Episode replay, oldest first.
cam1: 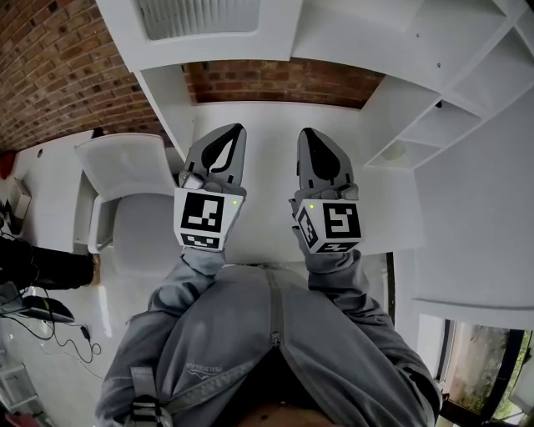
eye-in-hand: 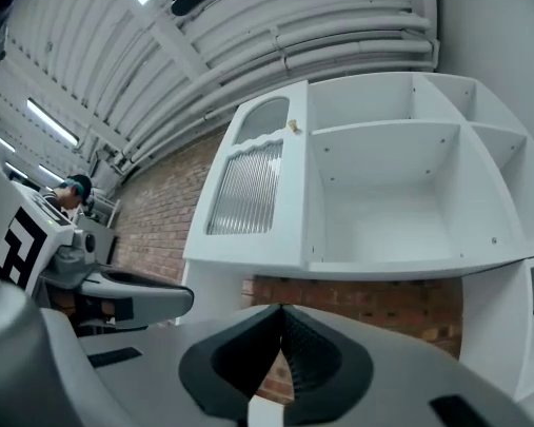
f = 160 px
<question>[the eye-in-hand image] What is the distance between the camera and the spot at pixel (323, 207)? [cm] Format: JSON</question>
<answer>{"value_cm": 48.9}</answer>
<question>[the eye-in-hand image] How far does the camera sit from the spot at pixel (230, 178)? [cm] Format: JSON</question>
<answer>{"value_cm": 42.7}</answer>
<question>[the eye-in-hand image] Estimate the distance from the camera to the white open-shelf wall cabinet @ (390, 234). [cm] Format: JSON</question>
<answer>{"value_cm": 39.7}</answer>
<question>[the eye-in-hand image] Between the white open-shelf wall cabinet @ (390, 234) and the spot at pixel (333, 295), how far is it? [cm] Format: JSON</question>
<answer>{"value_cm": 26.9}</answer>
